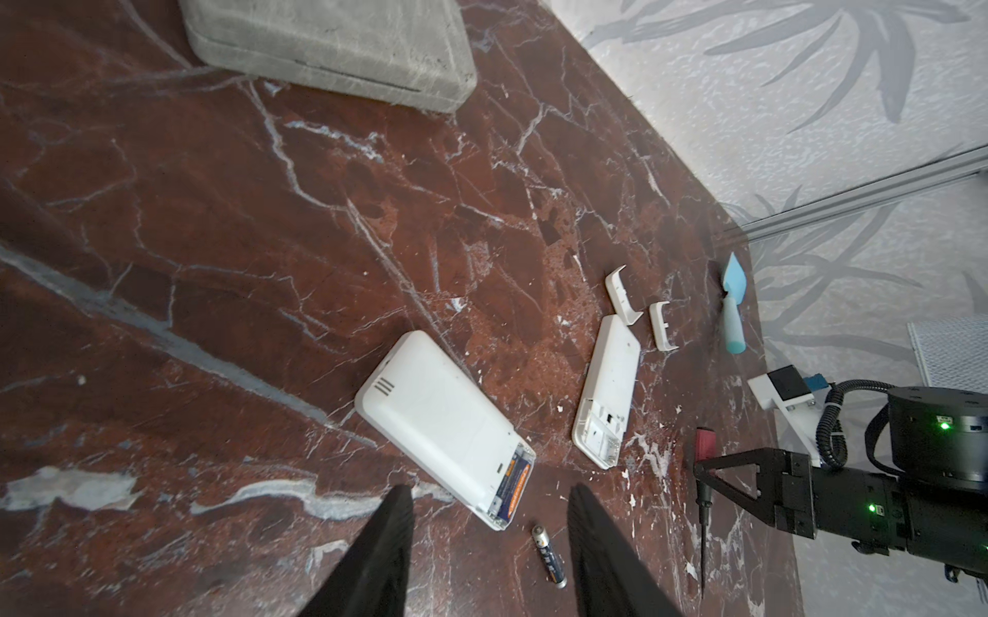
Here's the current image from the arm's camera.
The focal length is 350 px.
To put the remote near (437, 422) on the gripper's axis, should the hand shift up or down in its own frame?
down
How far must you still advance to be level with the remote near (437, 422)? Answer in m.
0.090 m
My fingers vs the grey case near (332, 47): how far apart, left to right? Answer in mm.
82 mm to the left
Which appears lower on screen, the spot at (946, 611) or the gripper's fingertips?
the spot at (946, 611)
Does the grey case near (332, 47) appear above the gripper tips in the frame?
yes
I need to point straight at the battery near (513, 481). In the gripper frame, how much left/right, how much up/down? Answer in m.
0.016 m to the right / 0.113 m down
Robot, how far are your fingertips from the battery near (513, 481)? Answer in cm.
15.0 cm
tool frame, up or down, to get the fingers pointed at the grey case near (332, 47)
up
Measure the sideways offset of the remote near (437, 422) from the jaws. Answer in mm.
30 mm to the left
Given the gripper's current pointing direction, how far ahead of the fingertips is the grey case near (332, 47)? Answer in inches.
6.3 in
